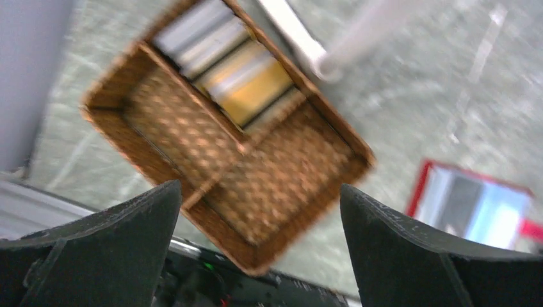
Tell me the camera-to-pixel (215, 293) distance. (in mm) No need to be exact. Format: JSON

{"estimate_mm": 339}

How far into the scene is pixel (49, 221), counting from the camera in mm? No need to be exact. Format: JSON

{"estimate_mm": 364}

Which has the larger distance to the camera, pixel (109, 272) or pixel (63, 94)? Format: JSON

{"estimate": "pixel (63, 94)"}

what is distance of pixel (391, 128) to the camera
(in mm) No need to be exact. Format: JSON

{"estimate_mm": 365}

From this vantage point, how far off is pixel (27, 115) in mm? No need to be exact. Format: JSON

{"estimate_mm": 353}

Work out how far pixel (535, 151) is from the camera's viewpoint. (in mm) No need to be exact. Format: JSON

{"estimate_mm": 374}

